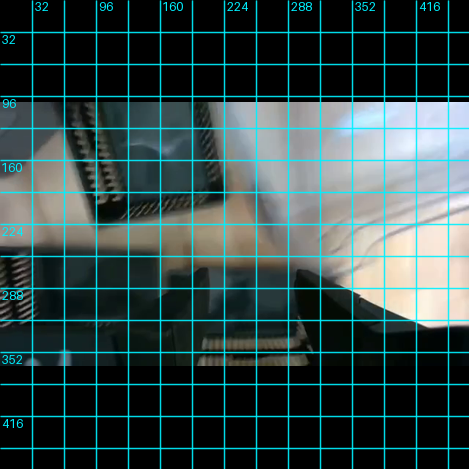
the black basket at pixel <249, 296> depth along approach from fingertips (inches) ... 4.7
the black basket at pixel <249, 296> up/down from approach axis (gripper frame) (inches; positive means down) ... 3.8
